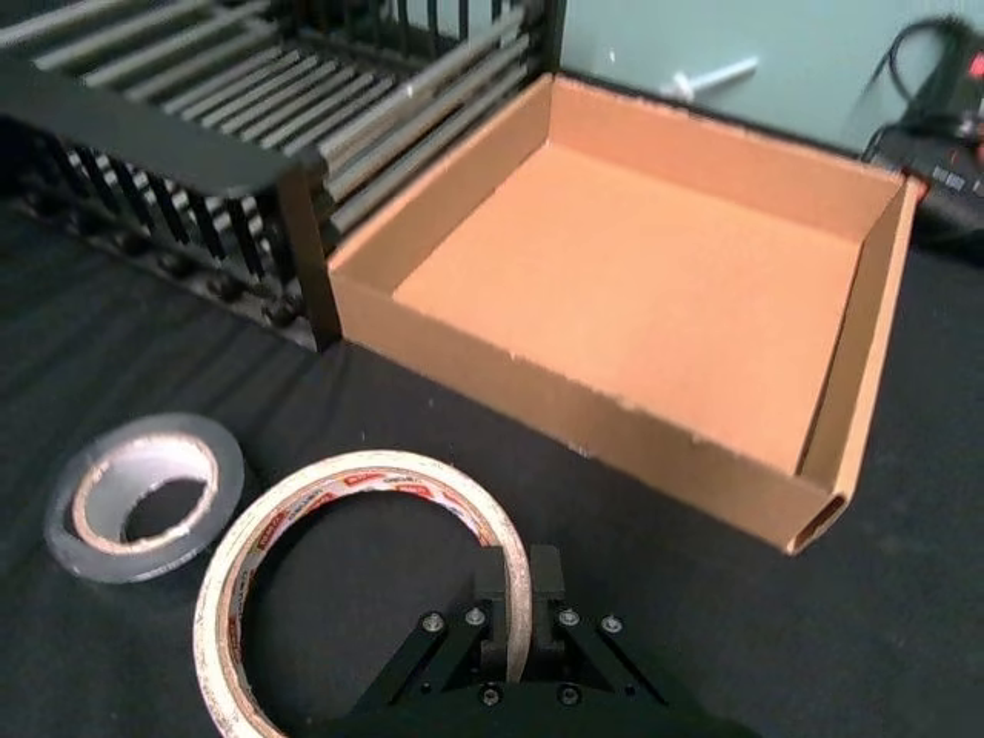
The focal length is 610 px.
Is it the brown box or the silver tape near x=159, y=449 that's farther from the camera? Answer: The brown box
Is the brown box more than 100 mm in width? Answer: Yes
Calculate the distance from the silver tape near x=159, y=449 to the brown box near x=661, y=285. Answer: Approximately 226 mm
